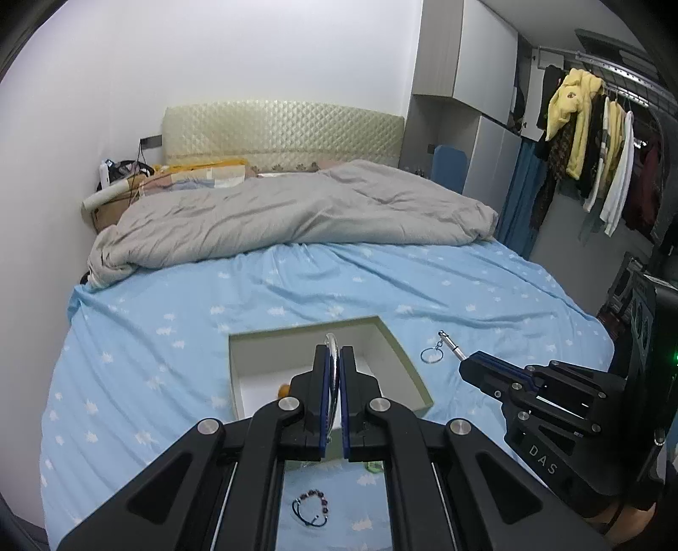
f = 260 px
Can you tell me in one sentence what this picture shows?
A black robotic gripper reaches over a bed where an open box, a beaded bracelet and a key ring are lying, with a clothes rail in the background.
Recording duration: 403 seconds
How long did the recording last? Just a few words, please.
403 seconds
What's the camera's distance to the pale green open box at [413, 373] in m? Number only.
0.35
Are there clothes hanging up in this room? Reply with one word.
Yes
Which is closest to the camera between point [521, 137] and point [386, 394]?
point [386, 394]
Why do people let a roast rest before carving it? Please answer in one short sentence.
Resting helps the meat keep its juices when it is cut.
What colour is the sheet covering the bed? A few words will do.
Light blue with white
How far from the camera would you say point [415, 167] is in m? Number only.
2.02
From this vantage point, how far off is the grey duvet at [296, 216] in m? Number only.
0.78
